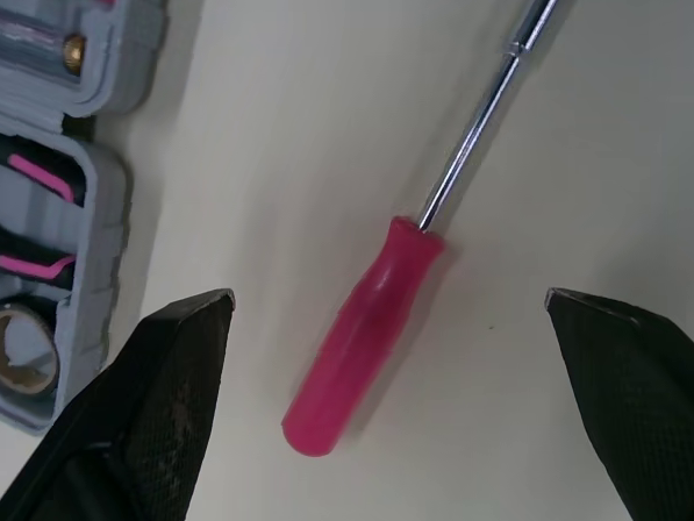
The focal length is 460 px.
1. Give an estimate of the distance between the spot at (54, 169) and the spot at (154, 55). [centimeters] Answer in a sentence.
It comes to 5.2 centimetres.
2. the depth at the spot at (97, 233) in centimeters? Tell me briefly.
About 15.7 centimetres.
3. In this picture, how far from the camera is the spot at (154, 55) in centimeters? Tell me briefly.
15.4 centimetres from the camera.
